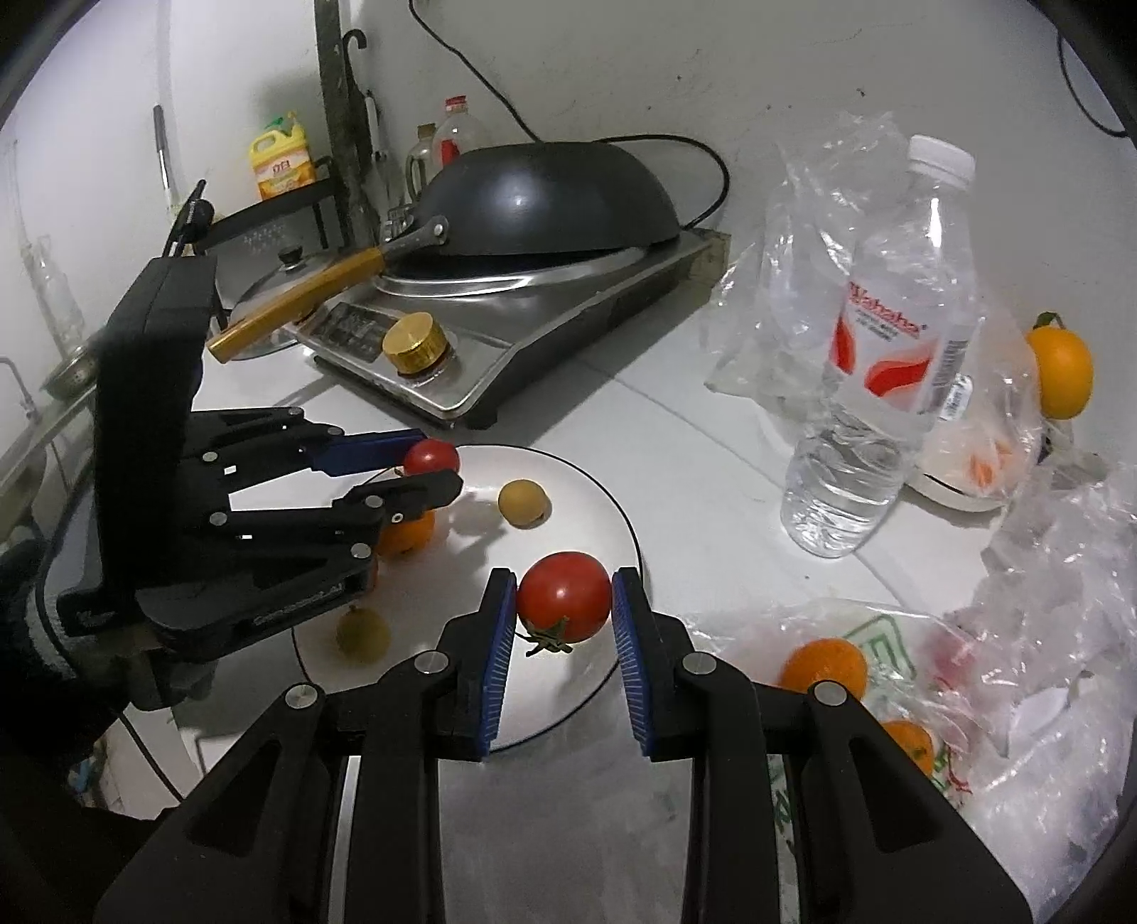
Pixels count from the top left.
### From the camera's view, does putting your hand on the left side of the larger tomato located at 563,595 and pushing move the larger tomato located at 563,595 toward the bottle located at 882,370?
Yes.

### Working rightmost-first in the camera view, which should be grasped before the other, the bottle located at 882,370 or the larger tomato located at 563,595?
The bottle.

